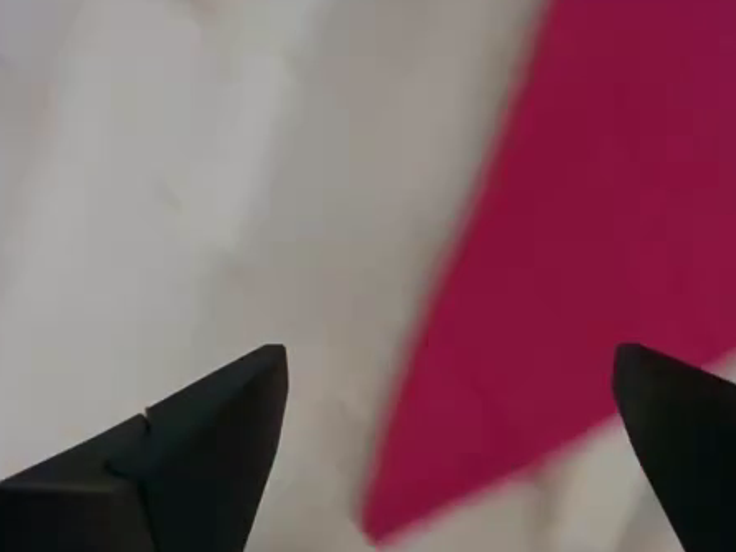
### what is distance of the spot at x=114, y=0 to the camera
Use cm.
24.8 cm

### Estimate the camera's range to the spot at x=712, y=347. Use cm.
25.9 cm

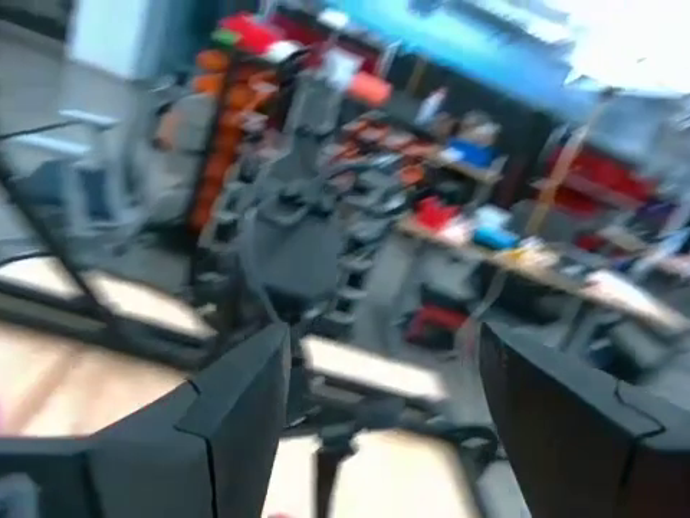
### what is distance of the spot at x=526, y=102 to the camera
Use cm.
427.2 cm

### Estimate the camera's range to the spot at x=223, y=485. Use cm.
6.4 cm

